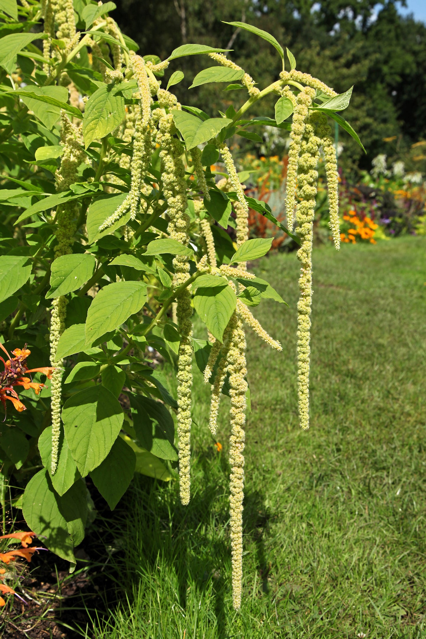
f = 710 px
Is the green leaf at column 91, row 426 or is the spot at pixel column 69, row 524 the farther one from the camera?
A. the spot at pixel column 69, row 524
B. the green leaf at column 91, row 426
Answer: A
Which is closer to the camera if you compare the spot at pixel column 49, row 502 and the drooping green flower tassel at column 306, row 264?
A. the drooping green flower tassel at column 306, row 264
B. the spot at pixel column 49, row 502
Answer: A
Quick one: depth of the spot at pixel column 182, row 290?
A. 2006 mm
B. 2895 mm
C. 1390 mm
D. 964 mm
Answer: D
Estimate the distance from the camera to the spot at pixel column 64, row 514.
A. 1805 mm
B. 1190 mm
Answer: B
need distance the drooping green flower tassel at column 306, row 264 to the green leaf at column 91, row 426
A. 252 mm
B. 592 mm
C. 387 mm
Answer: C
